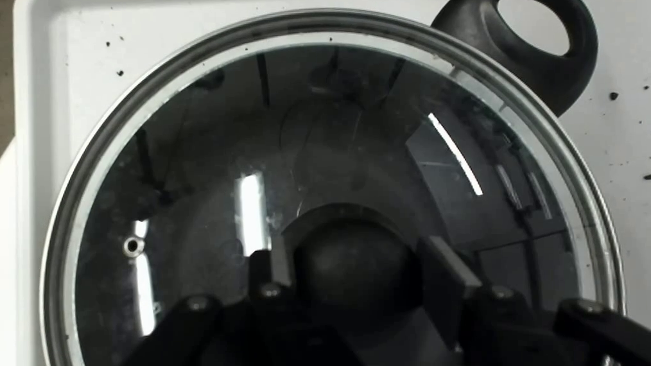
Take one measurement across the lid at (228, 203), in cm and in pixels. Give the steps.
Actual size ≈ 22.9 cm
Edges: (48, 240), (564, 135)
Apparent size = √((564 − 48)² + (240 − 135)²) = 527 px
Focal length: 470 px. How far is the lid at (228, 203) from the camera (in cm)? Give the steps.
Distance = focal length × actual size ÷ apparent size = 470 × 22.9 ÷ 527 = 20.4 cm
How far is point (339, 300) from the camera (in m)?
0.16
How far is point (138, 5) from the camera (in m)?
0.35
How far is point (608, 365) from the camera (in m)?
0.12
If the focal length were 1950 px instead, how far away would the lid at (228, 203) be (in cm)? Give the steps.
Distance = focal length × actual size ÷ apparent size = 1950 × 22.9 ÷ 527 = 84.7 cm
